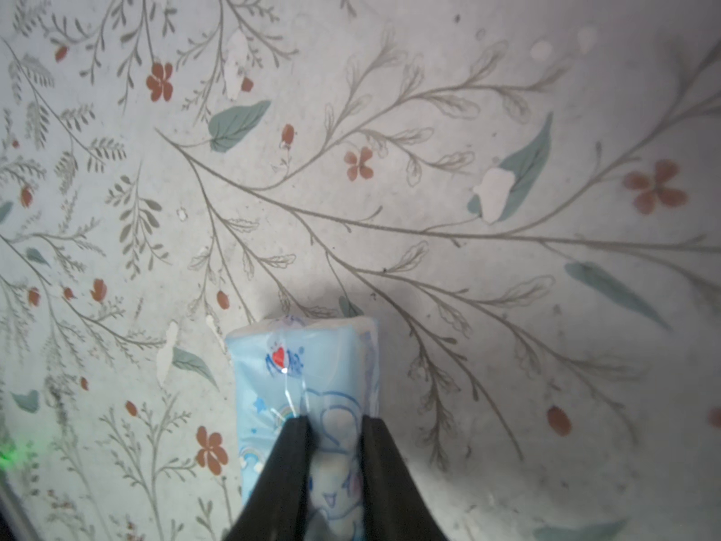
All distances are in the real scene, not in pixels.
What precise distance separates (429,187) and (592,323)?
0.204 ft

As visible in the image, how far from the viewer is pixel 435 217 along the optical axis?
0.353 feet

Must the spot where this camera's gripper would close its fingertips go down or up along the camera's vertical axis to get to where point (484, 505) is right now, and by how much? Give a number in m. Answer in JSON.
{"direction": "down", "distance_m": 0.024}

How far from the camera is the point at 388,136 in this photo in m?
0.111

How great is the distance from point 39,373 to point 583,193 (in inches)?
10.81

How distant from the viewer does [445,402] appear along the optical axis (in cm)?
10.8

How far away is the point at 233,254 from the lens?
0.127 m

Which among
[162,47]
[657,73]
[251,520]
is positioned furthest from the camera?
[162,47]

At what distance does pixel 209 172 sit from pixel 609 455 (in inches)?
6.77

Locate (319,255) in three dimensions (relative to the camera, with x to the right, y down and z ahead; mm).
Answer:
(-17, -6, 118)

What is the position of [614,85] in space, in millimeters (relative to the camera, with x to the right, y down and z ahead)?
(74, -51, 95)

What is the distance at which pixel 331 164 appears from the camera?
0.382 ft

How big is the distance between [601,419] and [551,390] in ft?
0.047

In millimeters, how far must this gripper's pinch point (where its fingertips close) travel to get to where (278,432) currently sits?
18

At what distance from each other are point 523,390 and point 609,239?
0.163 feet

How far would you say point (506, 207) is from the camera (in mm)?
102

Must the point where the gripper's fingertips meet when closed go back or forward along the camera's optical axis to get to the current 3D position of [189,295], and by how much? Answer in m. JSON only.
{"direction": "forward", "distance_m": 0.038}

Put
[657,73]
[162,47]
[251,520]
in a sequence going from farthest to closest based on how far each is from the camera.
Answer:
[162,47], [657,73], [251,520]

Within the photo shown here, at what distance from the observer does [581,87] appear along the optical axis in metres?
0.097

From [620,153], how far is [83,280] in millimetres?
236

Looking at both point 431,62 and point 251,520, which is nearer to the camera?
point 251,520

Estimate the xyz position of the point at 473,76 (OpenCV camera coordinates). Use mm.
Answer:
(37, -61, 104)

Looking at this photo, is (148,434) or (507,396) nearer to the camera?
(507,396)

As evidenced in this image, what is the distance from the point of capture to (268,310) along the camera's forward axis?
124 mm

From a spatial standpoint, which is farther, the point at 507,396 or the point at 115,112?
the point at 115,112

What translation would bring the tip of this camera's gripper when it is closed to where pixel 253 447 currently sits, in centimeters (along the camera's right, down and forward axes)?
(-2.7, 0.5, 0.2)

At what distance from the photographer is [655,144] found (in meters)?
0.093
